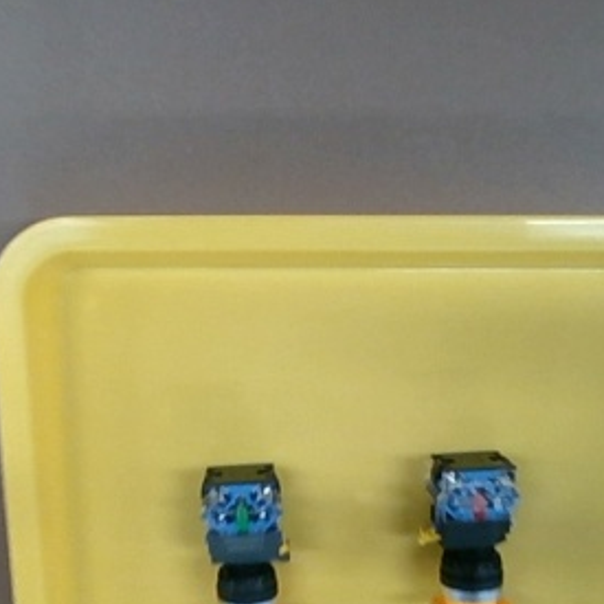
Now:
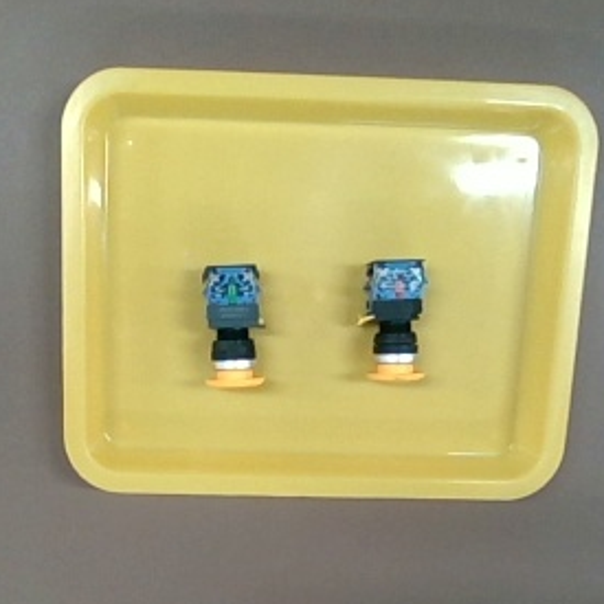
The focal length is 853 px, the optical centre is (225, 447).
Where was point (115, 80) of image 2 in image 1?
[65, 232]
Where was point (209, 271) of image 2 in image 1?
[210, 482]
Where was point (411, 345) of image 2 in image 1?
[495, 577]
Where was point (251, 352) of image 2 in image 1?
[271, 588]
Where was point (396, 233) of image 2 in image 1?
[473, 414]
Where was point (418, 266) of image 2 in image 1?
[507, 474]
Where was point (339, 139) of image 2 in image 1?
[392, 286]
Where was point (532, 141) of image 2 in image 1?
out of view
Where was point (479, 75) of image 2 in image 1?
[601, 188]
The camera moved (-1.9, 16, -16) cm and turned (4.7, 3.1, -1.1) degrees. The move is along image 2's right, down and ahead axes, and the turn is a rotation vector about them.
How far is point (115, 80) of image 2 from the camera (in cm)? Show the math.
Same point in image 1: (65, 232)
Lens distortion: small
Without the rotation = (65, 232) rotated by (-4.7, -3.1, 1.1) degrees = (23, 300)
Parallax in y = 300 - 80 = 220 px
Pixels from centre = 300 - 447 = -147 px
Depth = (focal length × move down - pixels from centre × move ahead) / parallax = (853 × 16 - (-147) × (-16)) / 220 = (13648 - 2352) / 220 = 11296 / 220 = 51.3 cm
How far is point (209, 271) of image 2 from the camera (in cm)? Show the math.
Same point in image 1: (210, 482)
Lens distortion: small
Without the rotation = (210, 482) rotated by (-4.7, -3.1, 1.1) degrees = (162, 552)
Parallax in y = 552 - 271 = 281 px
Pixels from centre = 552 - 447 = 105 px
Depth = (focal length × move down - pixels from centre × move ahead) / parallax = (853 × 16 - 105 × (-16)) / 281 = (13648 - (-1680)) / 281 = 15328 / 281 = 54.5 cm
